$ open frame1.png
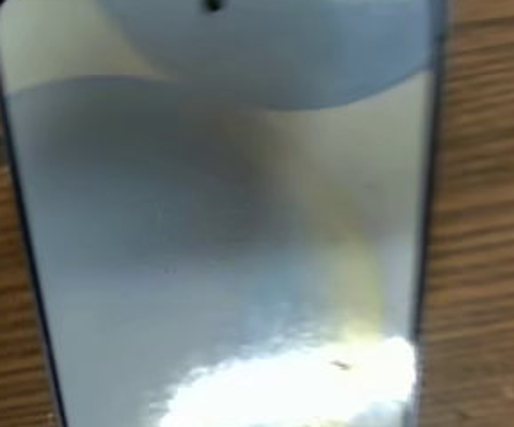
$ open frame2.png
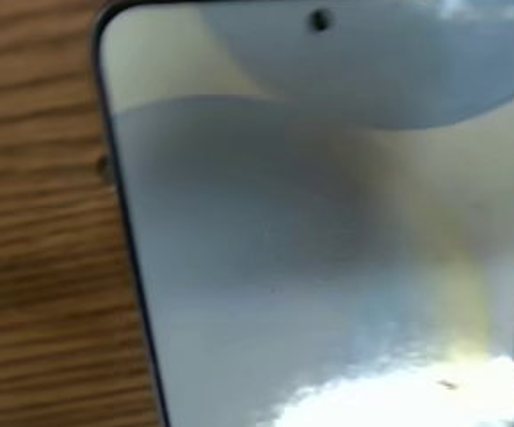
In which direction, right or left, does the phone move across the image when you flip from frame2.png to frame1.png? left
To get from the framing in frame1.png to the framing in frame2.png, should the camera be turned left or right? left
